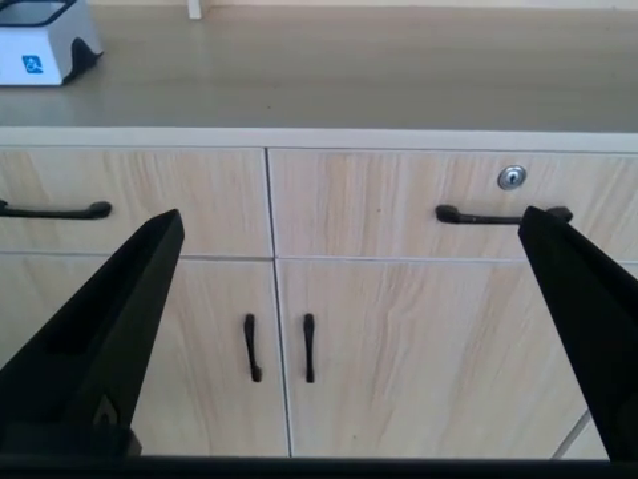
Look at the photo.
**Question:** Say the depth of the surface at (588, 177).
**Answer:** About 0.419 meters.

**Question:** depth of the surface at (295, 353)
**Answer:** Looks like 0.591 meters.

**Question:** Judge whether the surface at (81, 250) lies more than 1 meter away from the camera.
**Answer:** No

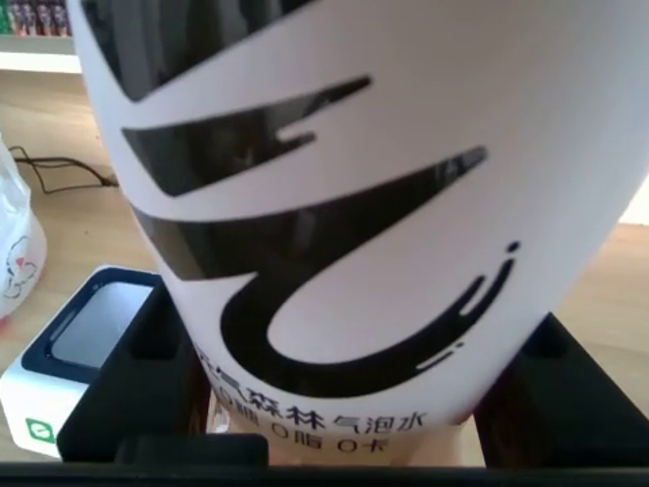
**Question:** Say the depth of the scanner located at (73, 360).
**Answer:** About 0.249 meters.

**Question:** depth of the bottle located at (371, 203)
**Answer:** Looks like 0.048 meters.

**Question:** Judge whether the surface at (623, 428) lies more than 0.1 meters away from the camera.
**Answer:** No

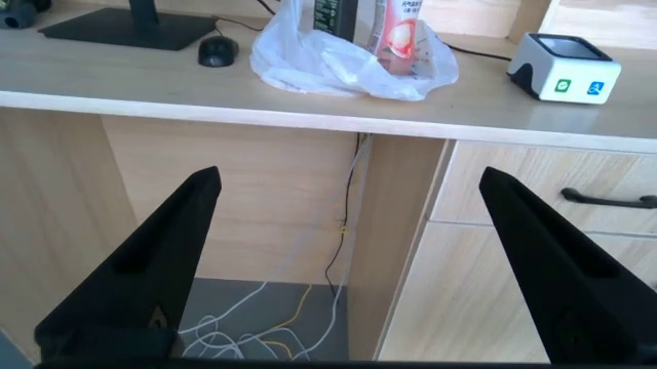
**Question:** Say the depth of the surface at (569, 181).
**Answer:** About 0.436 meters.

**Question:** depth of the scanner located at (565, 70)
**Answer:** Looks like 0.437 meters.

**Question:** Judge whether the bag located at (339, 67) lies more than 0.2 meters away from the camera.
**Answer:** Yes

